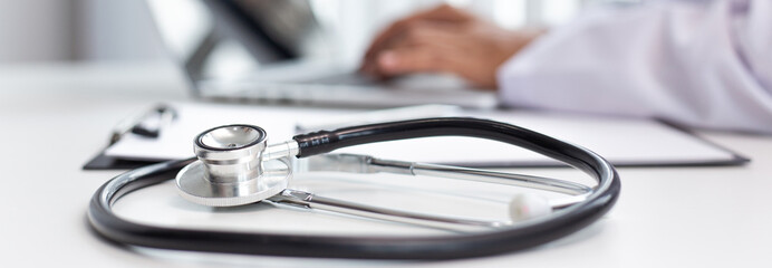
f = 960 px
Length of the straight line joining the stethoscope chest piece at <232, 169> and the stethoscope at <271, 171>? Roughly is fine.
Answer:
2 cm
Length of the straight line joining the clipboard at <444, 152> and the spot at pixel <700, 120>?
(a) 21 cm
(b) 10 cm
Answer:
(a)
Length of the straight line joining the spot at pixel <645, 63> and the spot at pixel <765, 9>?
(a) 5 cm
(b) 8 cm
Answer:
(b)
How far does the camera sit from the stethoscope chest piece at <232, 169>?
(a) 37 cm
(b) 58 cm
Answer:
(a)
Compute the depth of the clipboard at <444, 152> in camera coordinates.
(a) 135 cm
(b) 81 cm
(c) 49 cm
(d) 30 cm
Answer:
(c)
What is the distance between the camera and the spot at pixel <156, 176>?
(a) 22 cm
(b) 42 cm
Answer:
(b)
